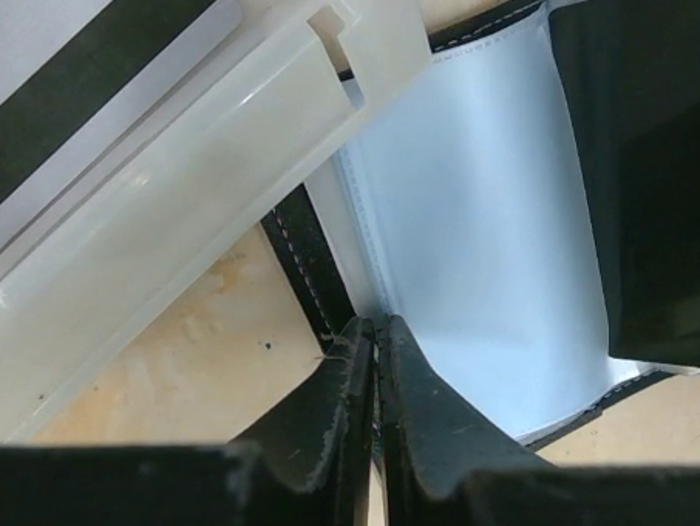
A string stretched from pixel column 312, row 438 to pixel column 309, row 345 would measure 6.8 centimeters.
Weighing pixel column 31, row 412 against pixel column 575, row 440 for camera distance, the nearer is pixel column 31, row 412.
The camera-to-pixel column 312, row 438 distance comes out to 8.2 centimeters.
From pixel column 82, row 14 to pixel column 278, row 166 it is 5.3 centimeters.
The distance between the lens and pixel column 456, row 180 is 14.4 centimeters.
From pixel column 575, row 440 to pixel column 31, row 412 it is 12.6 centimeters.
